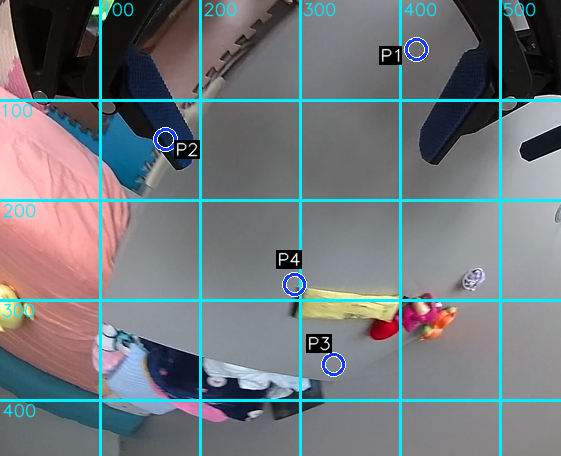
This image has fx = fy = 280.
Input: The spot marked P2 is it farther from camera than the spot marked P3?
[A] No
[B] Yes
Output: A
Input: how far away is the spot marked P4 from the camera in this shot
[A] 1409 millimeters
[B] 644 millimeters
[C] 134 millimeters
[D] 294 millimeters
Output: D
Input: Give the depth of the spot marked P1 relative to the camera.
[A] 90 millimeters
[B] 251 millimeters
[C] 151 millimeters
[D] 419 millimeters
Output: C
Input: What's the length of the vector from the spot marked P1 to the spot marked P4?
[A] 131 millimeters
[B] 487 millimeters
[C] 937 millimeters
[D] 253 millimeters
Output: D
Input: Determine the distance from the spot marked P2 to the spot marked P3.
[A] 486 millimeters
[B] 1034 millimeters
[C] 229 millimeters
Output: A
